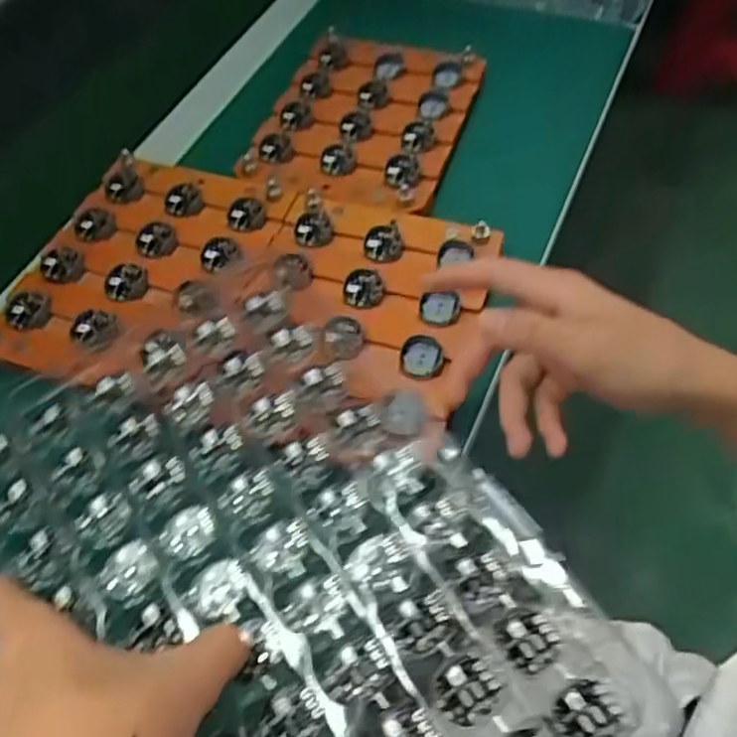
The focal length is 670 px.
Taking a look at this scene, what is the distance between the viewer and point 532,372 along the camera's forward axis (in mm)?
351

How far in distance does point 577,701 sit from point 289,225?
0.330m

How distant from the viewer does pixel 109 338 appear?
1.336 feet

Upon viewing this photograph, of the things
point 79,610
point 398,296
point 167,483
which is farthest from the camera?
point 398,296

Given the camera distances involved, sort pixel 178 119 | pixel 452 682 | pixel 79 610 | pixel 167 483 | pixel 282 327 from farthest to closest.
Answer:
pixel 178 119 → pixel 282 327 → pixel 167 483 → pixel 79 610 → pixel 452 682

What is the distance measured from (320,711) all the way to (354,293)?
242 millimetres

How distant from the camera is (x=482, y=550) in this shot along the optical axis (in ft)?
0.952

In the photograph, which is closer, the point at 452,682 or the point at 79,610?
the point at 452,682

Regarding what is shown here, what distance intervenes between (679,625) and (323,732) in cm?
101.9

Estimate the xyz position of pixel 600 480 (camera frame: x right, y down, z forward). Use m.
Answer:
(0.363, 0.175, 1.049)

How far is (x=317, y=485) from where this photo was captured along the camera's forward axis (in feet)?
1.028

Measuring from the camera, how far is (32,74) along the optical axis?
69.6 centimetres

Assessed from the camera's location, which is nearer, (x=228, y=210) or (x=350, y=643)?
(x=350, y=643)

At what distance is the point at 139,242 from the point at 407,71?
265mm

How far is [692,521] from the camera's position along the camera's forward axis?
42.65 inches

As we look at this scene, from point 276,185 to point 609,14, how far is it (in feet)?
1.345

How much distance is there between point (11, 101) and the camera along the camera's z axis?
73.4cm

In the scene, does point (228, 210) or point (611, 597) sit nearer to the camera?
point (228, 210)

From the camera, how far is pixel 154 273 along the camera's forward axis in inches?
17.36

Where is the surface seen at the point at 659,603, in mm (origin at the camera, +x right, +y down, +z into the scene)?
(474, 383, 1092)

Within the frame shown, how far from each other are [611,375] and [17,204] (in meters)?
0.830

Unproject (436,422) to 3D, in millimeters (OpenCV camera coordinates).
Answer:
(38, 30, 374)

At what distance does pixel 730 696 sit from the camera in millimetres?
313
